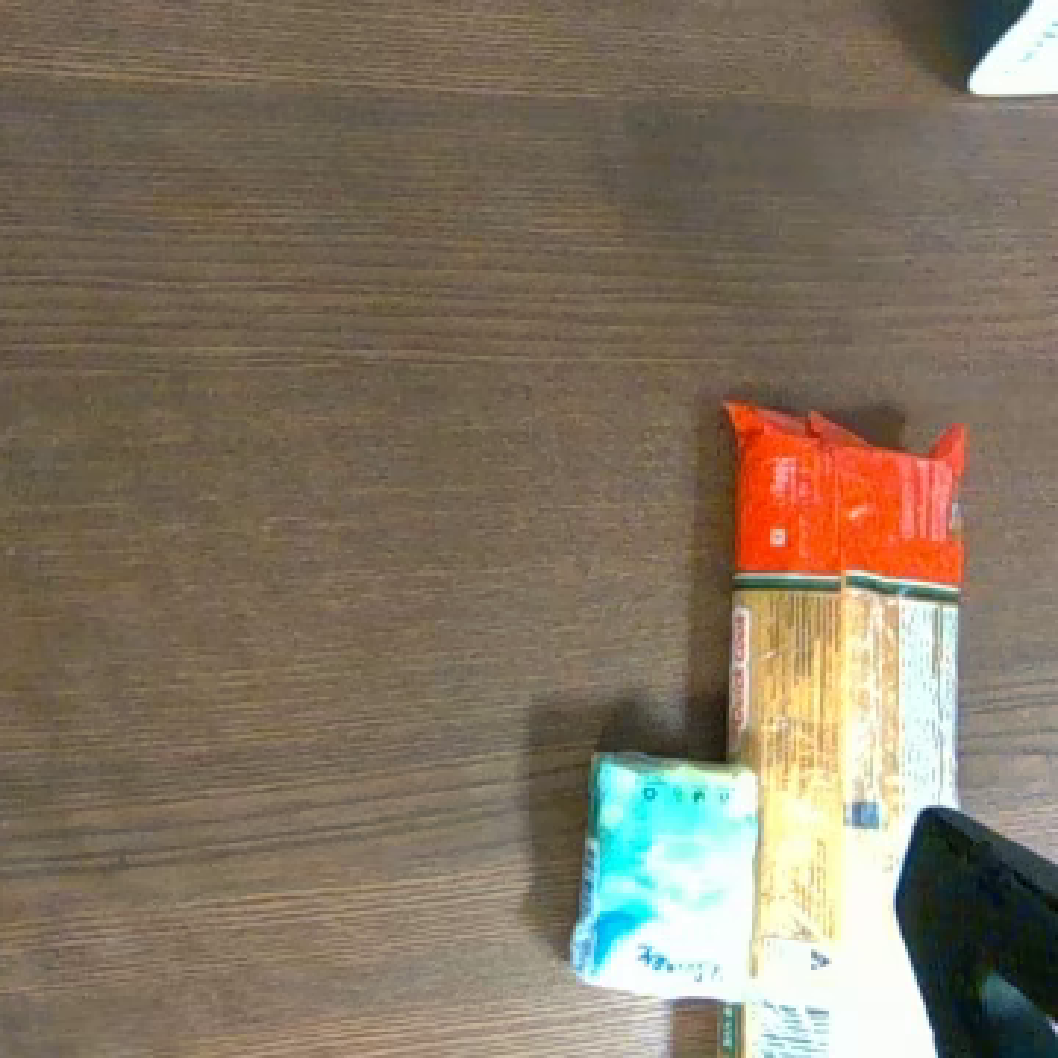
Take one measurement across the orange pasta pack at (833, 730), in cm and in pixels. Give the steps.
Real size: about 7.6 cm
Edge pixels: (730, 730), (953, 732)
Size in the image = sqrt((953 - 730)^2 + (732 - 730)^2) = 223 px
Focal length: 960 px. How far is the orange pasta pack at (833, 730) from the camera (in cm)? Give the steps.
Distance from the camera = focal length * real size / size in the image = 960 * 7.6 / 223 = 32.7 cm
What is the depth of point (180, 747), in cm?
31.7
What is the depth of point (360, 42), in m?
0.36
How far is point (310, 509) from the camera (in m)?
0.33
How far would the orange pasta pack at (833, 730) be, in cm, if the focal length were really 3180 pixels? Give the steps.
Distance from the camera = focal length * real size / size in the image = 3180 * 7.6 / 223 = 108.4 cm
